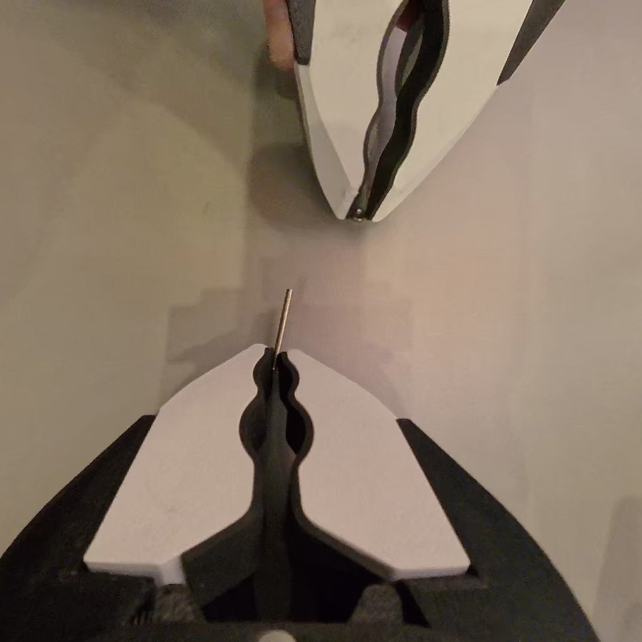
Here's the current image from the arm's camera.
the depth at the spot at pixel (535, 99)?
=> Approx. 22.2 centimetres
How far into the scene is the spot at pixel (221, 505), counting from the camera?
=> Approx. 6.8 centimetres
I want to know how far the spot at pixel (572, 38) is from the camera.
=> Approx. 24.2 centimetres
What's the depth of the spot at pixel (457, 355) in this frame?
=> Approx. 16.5 centimetres
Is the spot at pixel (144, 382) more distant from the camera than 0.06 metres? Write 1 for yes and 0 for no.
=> 1
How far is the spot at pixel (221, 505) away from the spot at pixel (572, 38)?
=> Approx. 28.3 centimetres
